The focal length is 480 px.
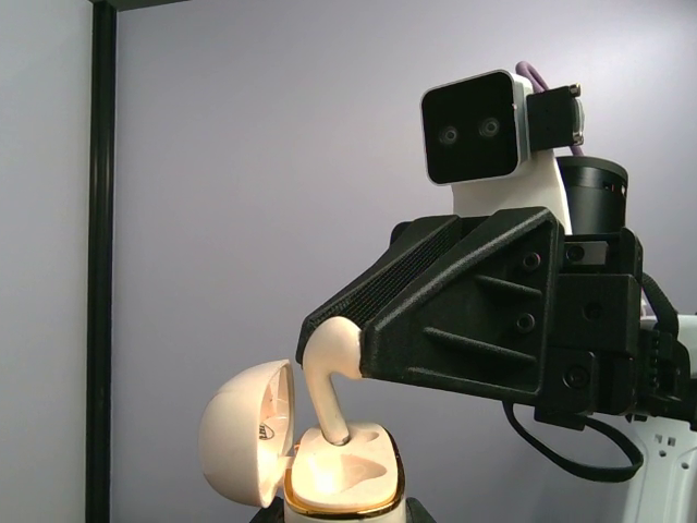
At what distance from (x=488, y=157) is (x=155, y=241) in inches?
28.29

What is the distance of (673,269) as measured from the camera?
61.7cm

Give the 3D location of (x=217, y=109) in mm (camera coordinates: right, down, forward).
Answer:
(-216, -250, 780)

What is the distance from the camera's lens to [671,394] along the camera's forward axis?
0.27 m

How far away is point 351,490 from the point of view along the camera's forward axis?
0.277ft

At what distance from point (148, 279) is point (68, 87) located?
336mm

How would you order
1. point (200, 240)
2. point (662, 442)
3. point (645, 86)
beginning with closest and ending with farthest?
point (662, 442) < point (645, 86) < point (200, 240)

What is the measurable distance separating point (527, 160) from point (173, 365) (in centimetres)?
73.2

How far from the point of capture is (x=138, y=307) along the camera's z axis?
2.651 feet

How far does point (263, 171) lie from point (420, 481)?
0.53 m

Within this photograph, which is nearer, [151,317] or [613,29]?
[613,29]

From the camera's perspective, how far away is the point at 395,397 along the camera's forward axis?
0.70 m

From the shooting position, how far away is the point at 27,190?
2.267 ft

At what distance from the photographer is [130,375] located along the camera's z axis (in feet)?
2.66

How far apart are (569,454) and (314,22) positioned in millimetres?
741

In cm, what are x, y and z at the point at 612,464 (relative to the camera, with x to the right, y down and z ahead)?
(35.5, 27.3, 63.2)

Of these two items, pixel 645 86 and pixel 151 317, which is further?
pixel 151 317

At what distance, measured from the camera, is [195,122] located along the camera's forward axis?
789mm

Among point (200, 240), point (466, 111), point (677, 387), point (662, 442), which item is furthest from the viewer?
point (200, 240)

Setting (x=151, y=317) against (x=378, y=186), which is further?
(x=151, y=317)

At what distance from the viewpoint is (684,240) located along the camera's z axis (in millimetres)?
614

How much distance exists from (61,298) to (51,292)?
2.0 cm

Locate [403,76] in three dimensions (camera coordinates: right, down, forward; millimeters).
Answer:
(82, -275, 708)
